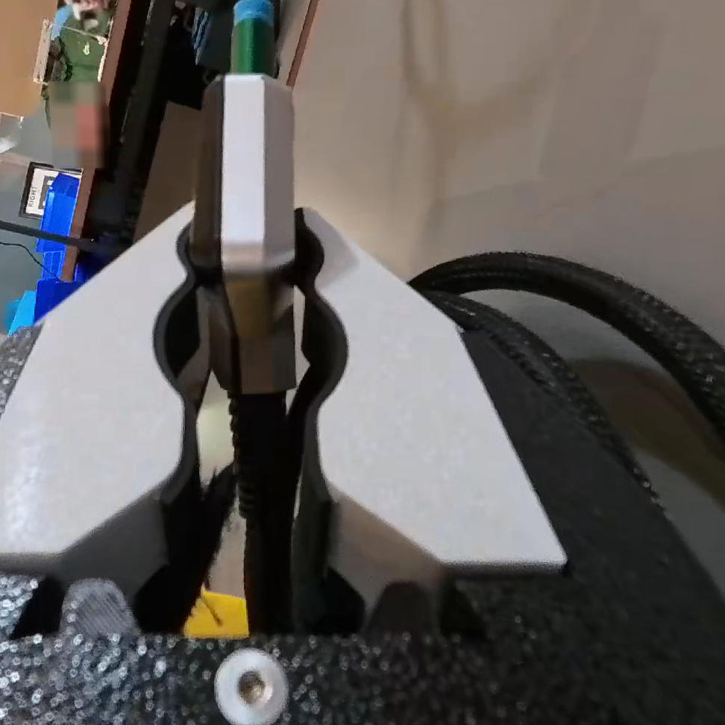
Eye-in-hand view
What distance separates pixel (306,570) from the camera?
(a) 3.7 in
(b) 1.9 in
a
What's the range from the camera to pixel (207,229)?
(a) 0.4 in
(b) 1.8 in
(c) 0.8 in
(d) 3.9 in
d
Looking at this photo, what's the depth of pixel (189,24)?
(a) 17.9 in
(b) 53.3 in
(c) 91.9 in
(d) 30.9 in
b
What's the depth of pixel (359,722) in this frame?
(a) 2.1 in
(b) 0.5 in
(c) 1.3 in
(d) 0.8 in
a
Say the depth of pixel (700,682).
(a) 4.7 in
(b) 8.6 in
(c) 1.4 in
(d) 2.6 in
d
camera to pixel (688,89) distance pls
(a) 9.1 in
(b) 19.1 in
(c) 2.1 in
(d) 4.4 in
d
So how far away from us is pixel (342,20) in this picture?
(a) 10.8 in
(b) 19.8 in
a
